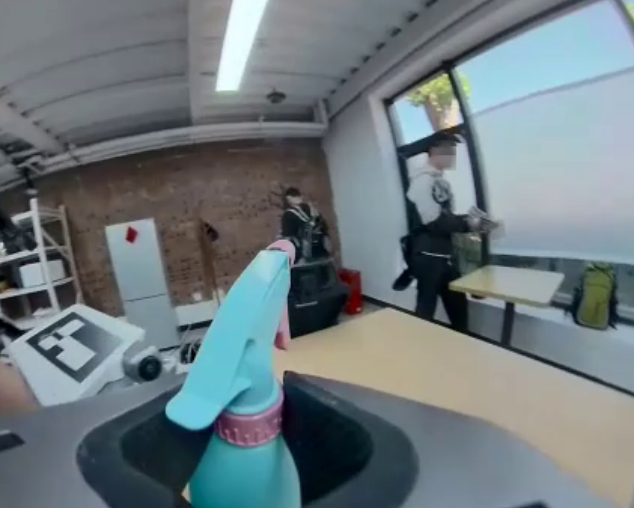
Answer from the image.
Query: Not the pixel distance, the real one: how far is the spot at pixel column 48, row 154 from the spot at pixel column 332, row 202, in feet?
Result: 13.3 ft
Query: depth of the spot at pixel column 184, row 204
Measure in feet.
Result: 8.4 ft
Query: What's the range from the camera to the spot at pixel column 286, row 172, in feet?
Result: 10.5 ft
